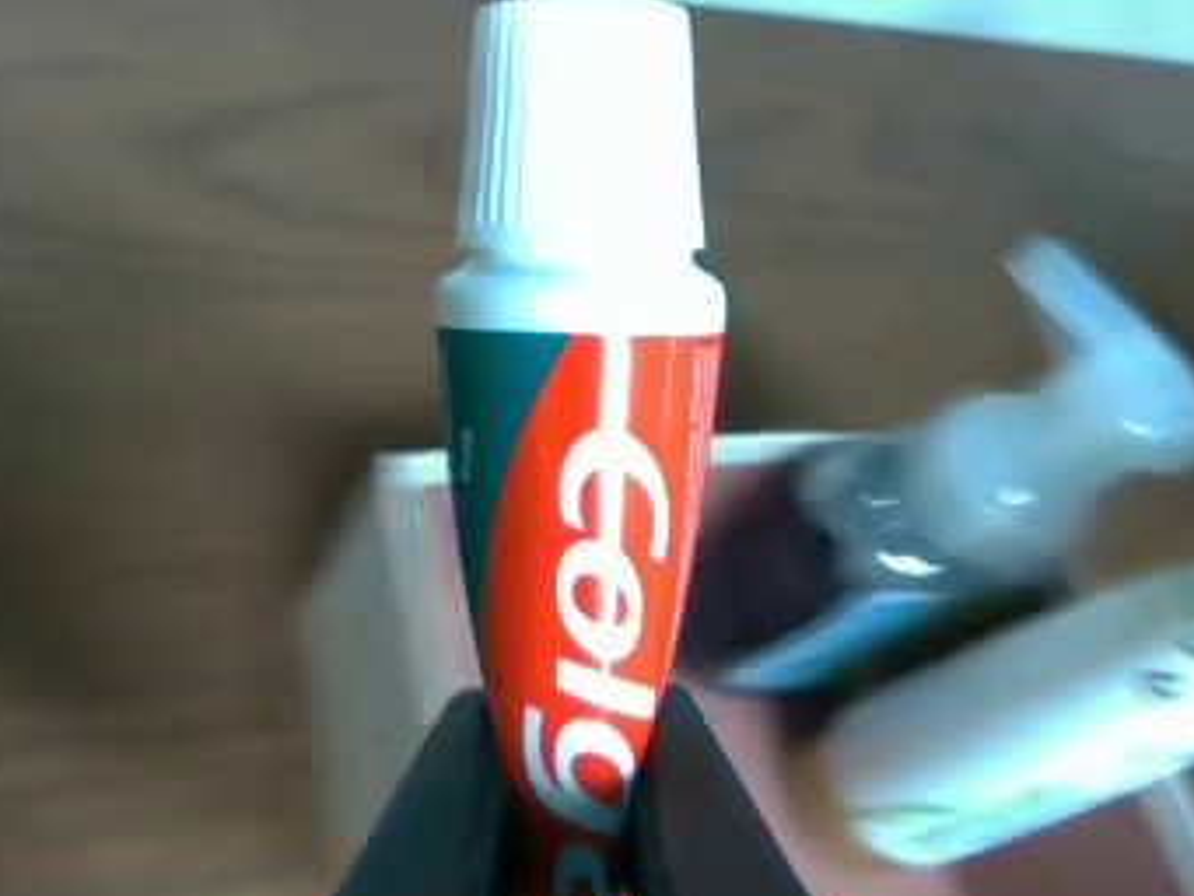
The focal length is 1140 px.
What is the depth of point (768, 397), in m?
0.431
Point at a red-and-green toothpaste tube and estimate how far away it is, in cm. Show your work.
Position in the image: (579, 309)
Edges: (453, 486), (702, 486)
Apparent size = 702 - 453 = 249 px
Physical size: about 1.7 cm
Distance = focal length * physical size / apparent size = 1140 * 1.7 / 249 = 7.8 cm
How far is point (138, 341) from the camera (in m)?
0.341
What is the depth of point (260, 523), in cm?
32.5
